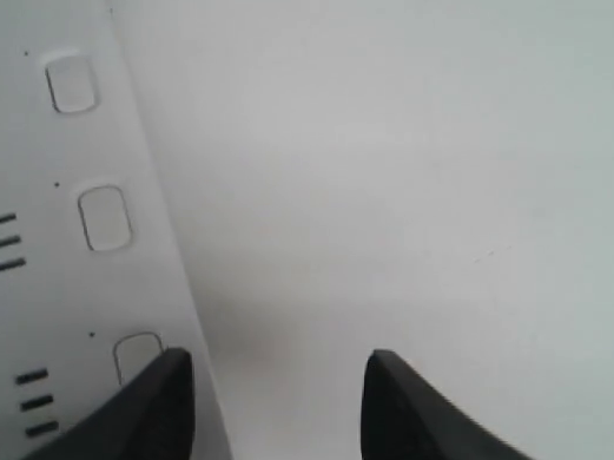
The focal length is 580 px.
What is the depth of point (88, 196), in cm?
14.8
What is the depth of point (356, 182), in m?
0.190
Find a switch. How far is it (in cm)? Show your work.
Position in the image: (68, 73)
Edges: (51, 89), (93, 80)
Size in the image = √((93 - 51)² + (89 - 80)²) = 43 px
True size ≈ 1.1 cm
Depth = focal length · true size / size in the image = 580 · 1.1 / 43 = 14.8 cm
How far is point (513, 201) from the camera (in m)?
0.192
